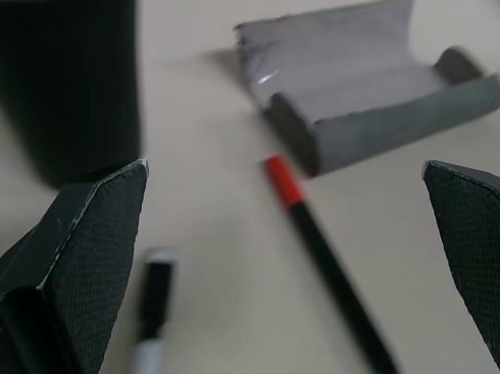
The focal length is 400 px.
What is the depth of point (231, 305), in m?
0.17
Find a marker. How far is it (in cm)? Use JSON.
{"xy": [160, 261], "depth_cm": 17.6}
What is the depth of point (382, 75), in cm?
28.8
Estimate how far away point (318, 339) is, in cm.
16.4
